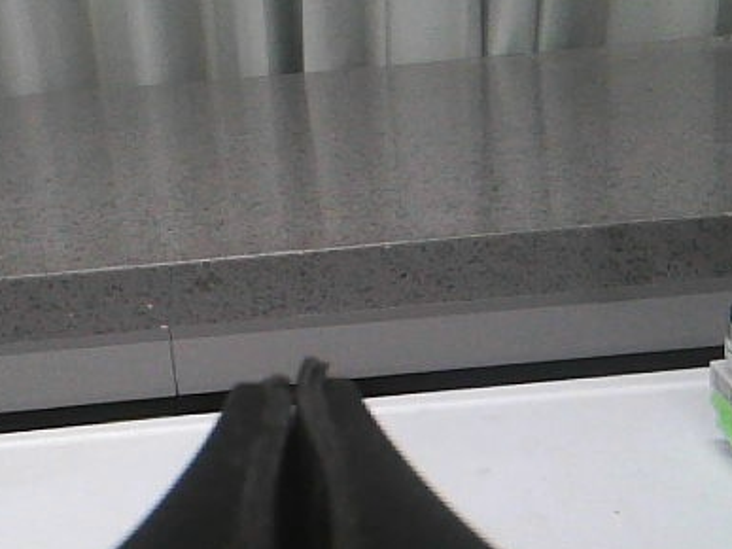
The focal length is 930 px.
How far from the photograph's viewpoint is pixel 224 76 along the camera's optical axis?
1.137 m

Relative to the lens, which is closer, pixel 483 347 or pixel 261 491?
pixel 261 491

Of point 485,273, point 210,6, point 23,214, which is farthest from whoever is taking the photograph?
point 210,6

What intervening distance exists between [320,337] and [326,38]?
65.3cm

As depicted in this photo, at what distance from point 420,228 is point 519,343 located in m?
0.089

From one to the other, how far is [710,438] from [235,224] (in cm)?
28.7

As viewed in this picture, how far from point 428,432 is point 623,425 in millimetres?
103

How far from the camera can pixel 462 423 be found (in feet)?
1.714

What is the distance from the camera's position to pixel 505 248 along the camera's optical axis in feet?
1.707

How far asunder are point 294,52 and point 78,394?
2.267 feet

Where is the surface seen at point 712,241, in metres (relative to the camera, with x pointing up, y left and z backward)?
(0.019, -0.189, -0.530)

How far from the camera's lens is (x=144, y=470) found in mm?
490

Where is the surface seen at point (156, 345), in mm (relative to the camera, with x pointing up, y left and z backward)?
(-41, 121, -528)

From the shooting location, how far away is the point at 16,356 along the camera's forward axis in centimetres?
51.8

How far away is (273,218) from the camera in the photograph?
22.44 inches

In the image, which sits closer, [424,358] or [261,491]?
[261,491]

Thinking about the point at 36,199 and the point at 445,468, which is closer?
the point at 445,468

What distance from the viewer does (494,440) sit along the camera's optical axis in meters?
0.504

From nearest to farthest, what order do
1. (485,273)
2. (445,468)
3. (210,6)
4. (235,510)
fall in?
(235,510)
(445,468)
(485,273)
(210,6)

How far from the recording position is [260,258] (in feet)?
1.664

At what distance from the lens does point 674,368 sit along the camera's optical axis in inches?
22.29

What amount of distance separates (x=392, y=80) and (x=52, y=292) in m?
0.607

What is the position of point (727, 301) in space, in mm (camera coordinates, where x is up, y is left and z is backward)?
(-15, -206, -555)
